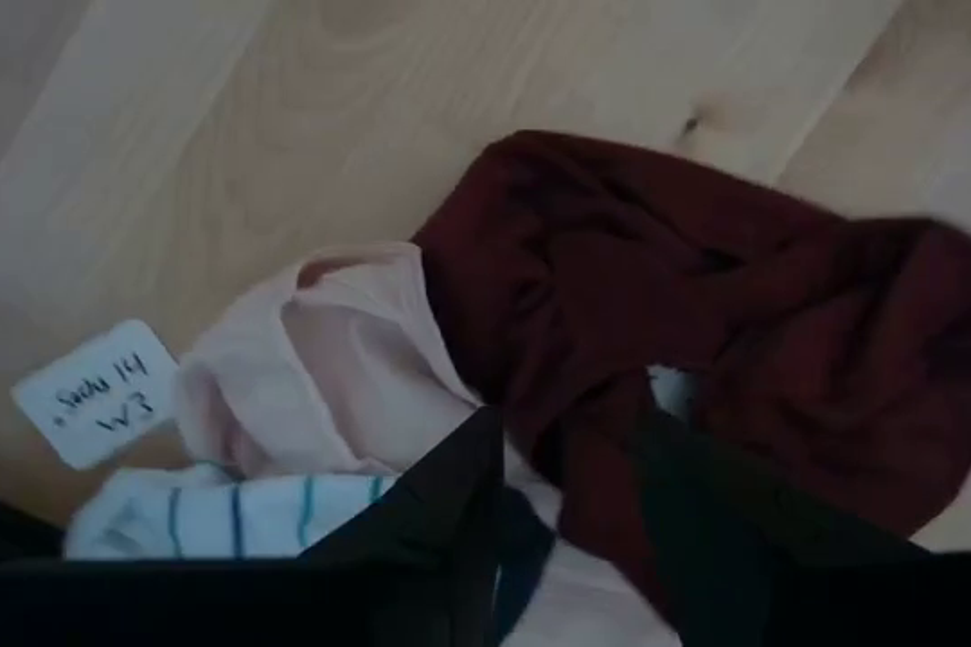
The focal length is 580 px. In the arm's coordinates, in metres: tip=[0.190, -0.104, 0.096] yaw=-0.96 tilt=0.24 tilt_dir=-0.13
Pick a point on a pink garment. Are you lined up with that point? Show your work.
Pink garment: at (351, 360)
Spot straight below the gripper: (510, 349)
Error right in the picture ≈ -0.049 m
Error up in the picture ≈ -0.001 m
Picture right, in the arm's axes = (cos(yaw), sin(yaw)) = (cos(-0.96), sin(-0.96)) = (0.574, -0.819)
Picture up, in the arm's axes = (-sin(yaw), cos(yaw)) = (0.819, 0.574)
Move = error right * picture right + error up * picture up = -0.049 * (0.574, -0.819) + (-0.001) * (0.819, 0.574) = (-0.029, 0.040) m
Target = tip + move = (0.190, -0.104) + (-0.029, 0.040) = (0.161, -0.064) m
Distance to move = sqrt((-0.029)^2 + 0.040^2) = 0.049 m
Lined up (within 0.02 m)? 0.049 >= 0.02, so no
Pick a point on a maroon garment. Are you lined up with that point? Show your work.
Maroon garment: at (587, 457)
Spot straight below the gripper: (510, 349)
Error right in the picture ≈ 0.023 m
Error up in the picture ≈ -0.034 m
Picture right, in the arm's axes = (cos(yaw), sin(yaw)) = (cos(-0.96), sin(-0.96)) = (0.574, -0.819)
Picture up, in the arm's axes = (-sin(yaw), cos(yaw)) = (0.819, 0.574)
Move = error right * picture right + error up * picture up = 0.023 * (0.574, -0.819) + (-0.034) * (0.819, 0.574) = (-0.015, -0.038) m
Target = tip + move = (0.190, -0.104) + (-0.015, -0.038) = (0.175, -0.142) m
Distance to move = sqrt((-0.015)^2 + (-0.038)^2) = 0.041 m
Lined up (within 0.02 m)? 0.041 >= 0.02, so no
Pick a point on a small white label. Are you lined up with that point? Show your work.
Small white label: at (99, 390)
Spot straight below the gripper: (510, 349)
Error right in the picture ≈ -0.139 m
Error up in the picture ≈ -0.017 m
Picture right, in the arm's axes = (cos(yaw), sin(yaw)) = (cos(-0.96), sin(-0.96)) = (0.574, -0.819)
Picture up, in the arm's axes = (-sin(yaw), cos(yaw)) = (0.819, 0.574)
Move = error right * picture right + error up * picture up = -0.139 * (0.574, -0.819) + (-0.017) * (0.819, 0.574) = (-0.094, 0.104) m
Target = tip + move = (0.190, -0.104) + (-0.094, 0.104) = (0.096, 0.000) m
Distance to move = sqrt((-0.094)^2 + 0.104^2) = 0.140 m
Lined up (within 0.02 m)? 0.140 >= 0.02, so no
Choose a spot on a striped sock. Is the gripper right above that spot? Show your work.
Striped sock: at (223, 513)
Spot straight below the gripper: (510, 349)
Error right in the picture ≈ -0.086 m
Error up in the picture ≈ -0.045 m
Picture right, in the arm's axes = (cos(yaw), sin(yaw)) = (cos(-0.96), sin(-0.96)) = (0.574, -0.819)
Picture up, in the arm's axes = (-sin(yaw), cos(yaw)) = (0.819, 0.574)
Move = error right * picture right + error up * picture up = -0.086 * (0.574, -0.819) + (-0.045) * (0.819, 0.574) = (-0.086, 0.045) m
Target = tip + move = (0.190, -0.104) + (-0.086, 0.045) = (0.104, -0.059) m
Distance to move = sqrt((-0.086)^2 + 0.045^2) = 0.097 m
Lined up (within 0.02 m)? 0.097 >= 0.02, so no
